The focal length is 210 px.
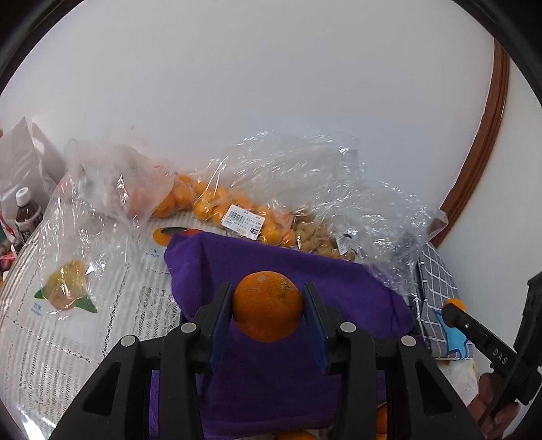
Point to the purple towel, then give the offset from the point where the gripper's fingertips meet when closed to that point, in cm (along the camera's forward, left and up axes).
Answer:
[288, 382], offset (3.5, -2.0, -11.0)

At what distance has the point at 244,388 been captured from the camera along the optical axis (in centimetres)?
14.9

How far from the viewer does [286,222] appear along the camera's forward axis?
33.8 cm

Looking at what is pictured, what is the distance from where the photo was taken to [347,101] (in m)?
0.320

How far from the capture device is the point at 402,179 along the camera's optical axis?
448 mm

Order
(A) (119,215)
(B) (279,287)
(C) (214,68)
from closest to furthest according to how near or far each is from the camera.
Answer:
(B) (279,287) → (A) (119,215) → (C) (214,68)

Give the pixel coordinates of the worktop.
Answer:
[68, 338]

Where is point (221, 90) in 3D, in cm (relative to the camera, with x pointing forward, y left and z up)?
(28.4, 7.8, 24.4)

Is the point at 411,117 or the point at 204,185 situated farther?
the point at 411,117

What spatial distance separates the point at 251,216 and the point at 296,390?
24.4 centimetres

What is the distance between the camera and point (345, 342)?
7.0 centimetres

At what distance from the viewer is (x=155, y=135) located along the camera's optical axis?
30.8 centimetres

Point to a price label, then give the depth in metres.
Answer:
[243, 219], 0.312 metres

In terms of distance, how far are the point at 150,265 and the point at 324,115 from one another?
0.379 metres

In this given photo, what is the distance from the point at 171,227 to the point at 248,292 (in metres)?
0.220

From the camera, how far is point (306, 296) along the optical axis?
10.4 centimetres

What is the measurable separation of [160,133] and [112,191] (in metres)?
0.174

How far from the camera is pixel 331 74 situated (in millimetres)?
284

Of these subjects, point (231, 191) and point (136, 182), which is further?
point (231, 191)

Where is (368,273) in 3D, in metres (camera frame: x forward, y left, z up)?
(0.311, -0.165, -0.063)
